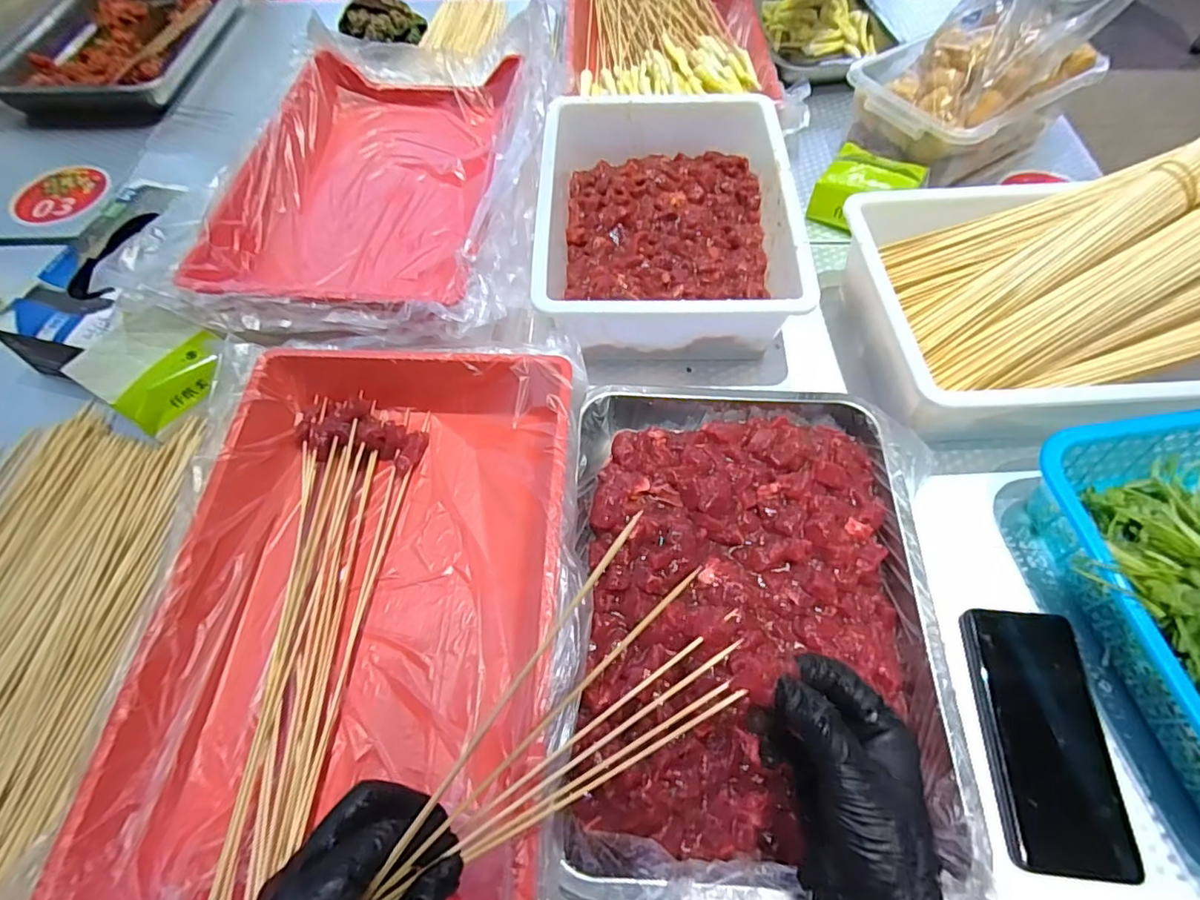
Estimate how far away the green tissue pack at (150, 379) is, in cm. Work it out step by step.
Edges: (104, 329), (202, 399)
True span parallel to the image plane ~ 10.4 cm
Apparent span = sqrt((202 - 104)**2 + (399 - 329)**2) = 120 px
Focal length ~ 570 px
Depth = focal length * true span / apparent span = 570 * 10.4 / 120 = 49.4 cm
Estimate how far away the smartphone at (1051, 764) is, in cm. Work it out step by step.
Edges: (1003, 611), (1081, 879)
True span parallel to the image plane ~ 19.0 cm
Apparent span = sqrt((1081 - 1003)**2 + (879 - 611)**2) = 279 px
Depth = focal length * true span / apparent span = 570 * 19.0 / 279 = 38.8 cm
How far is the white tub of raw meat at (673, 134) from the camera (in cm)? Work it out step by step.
Edges: (531, 266), (815, 266)
True span parallel to the image plane ~ 28.7 cm
Apparent span = 815 - 531 = 284 px
Depth = focal length * true span / apparent span = 570 * 28.7 / 284 = 57.6 cm
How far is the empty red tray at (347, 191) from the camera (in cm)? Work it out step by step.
Edges: (178, 284), (517, 56)
True span parallel to the image plane ~ 43.4 cm
Apparent span = sqrt((517 - 178)**2 + (284 - 56)**2) = 409 px
Depth = focal length * true span / apparent span = 570 * 43.4 / 409 = 60.5 cm
